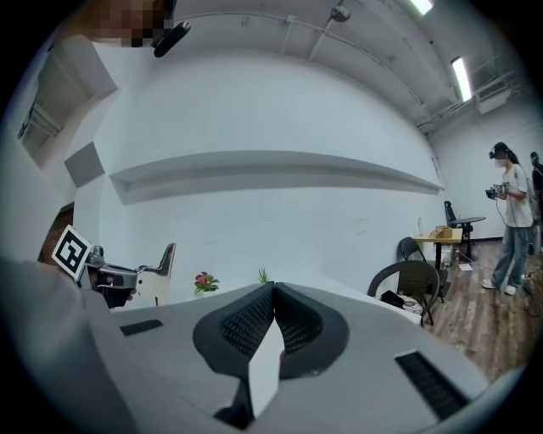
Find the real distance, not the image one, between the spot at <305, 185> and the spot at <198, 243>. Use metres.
~0.738 meters
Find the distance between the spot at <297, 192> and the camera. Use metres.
~0.803 meters
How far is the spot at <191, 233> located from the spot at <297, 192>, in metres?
~0.677 meters
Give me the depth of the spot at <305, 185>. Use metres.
~0.822 meters
